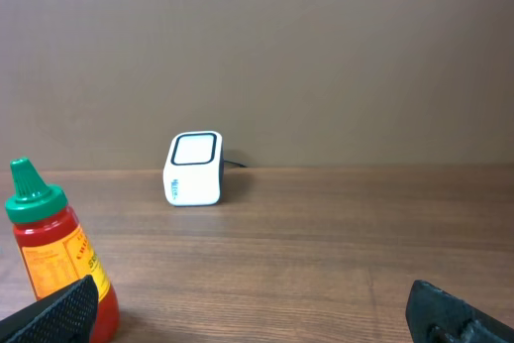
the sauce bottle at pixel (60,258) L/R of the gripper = left
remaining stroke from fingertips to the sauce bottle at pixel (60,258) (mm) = 138
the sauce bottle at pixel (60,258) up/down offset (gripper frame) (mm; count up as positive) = -99
